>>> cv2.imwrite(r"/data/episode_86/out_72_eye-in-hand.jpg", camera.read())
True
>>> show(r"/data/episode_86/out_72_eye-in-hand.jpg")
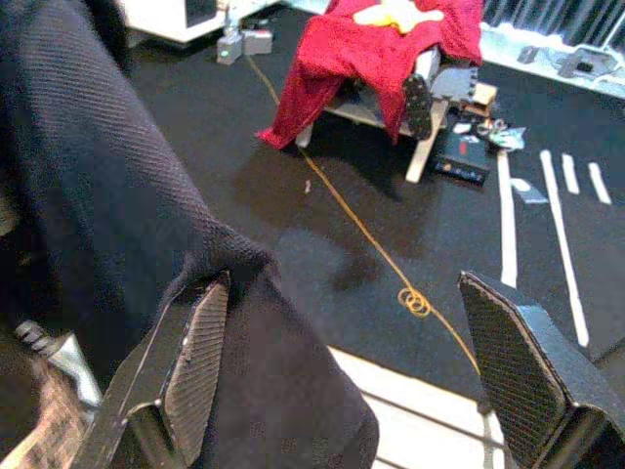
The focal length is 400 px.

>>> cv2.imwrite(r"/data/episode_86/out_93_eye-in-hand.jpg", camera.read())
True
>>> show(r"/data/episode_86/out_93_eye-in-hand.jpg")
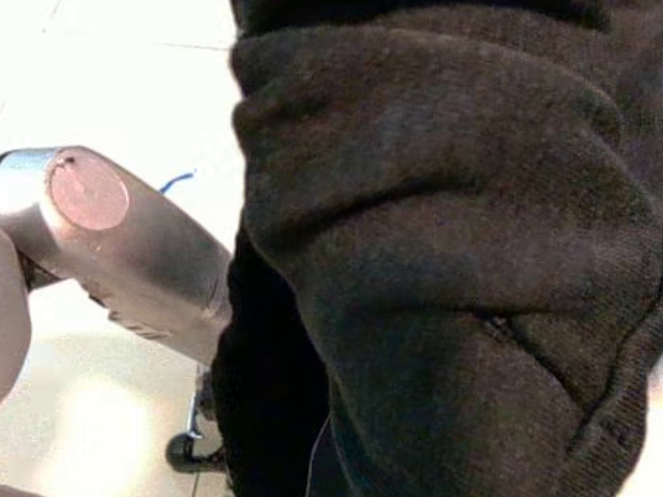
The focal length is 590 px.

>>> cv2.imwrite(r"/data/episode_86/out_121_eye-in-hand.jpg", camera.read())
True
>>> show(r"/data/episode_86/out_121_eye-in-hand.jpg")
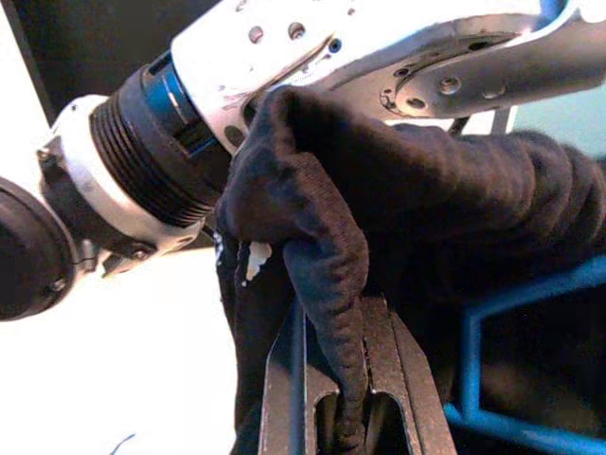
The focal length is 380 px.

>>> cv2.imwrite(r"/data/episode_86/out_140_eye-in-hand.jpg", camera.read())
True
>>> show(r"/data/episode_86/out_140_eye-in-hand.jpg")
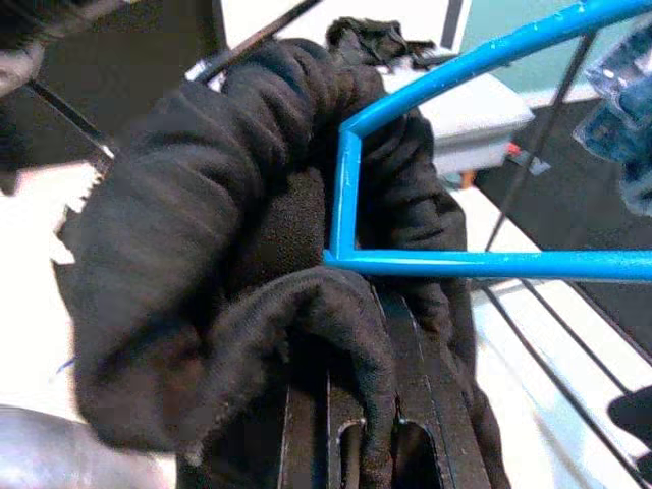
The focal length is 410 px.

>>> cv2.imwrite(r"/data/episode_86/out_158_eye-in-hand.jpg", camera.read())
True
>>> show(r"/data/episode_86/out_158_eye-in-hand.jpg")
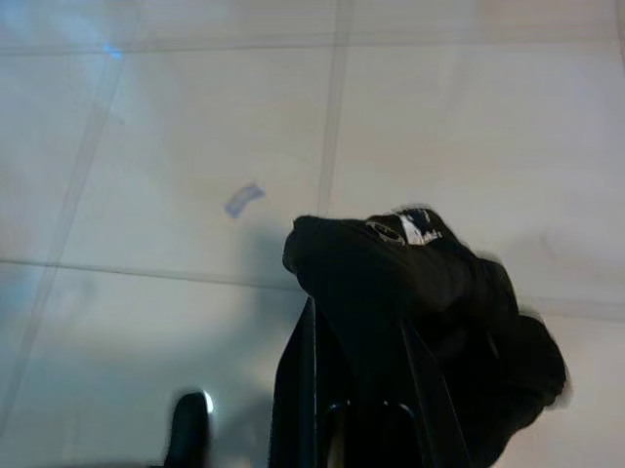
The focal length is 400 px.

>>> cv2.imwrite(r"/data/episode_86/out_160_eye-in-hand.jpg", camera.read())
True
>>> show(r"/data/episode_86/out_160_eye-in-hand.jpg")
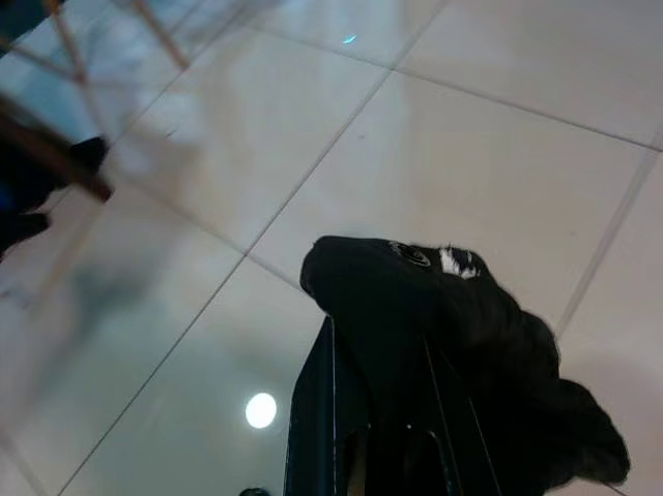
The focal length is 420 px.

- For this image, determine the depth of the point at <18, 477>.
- around 81.6 centimeters
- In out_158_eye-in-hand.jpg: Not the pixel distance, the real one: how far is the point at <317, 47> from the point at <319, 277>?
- around 92.6 centimeters
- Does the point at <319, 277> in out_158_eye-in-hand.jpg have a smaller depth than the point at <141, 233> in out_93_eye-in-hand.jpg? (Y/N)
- Y
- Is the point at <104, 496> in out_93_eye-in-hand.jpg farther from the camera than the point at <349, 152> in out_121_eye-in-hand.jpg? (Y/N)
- Y
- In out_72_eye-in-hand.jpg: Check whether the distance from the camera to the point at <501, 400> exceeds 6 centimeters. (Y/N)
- Y
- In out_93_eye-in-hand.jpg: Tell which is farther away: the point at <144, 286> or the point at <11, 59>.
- the point at <11, 59>
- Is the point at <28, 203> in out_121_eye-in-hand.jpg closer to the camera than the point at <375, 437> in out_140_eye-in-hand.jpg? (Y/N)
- N
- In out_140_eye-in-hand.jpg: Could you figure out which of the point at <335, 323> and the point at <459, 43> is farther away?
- the point at <459, 43>
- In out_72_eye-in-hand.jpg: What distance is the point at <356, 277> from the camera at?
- around 108.9 centimeters
